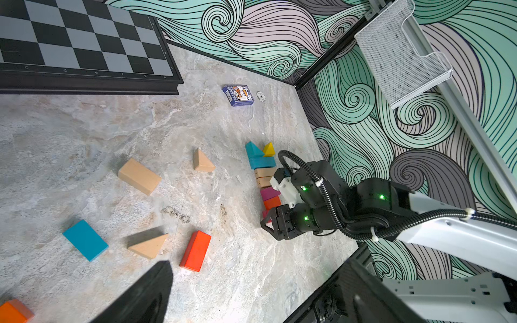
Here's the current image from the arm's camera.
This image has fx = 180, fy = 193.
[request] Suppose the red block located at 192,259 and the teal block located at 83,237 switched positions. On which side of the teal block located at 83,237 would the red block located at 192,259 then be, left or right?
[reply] Left.
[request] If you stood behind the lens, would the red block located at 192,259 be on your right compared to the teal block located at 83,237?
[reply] Yes.
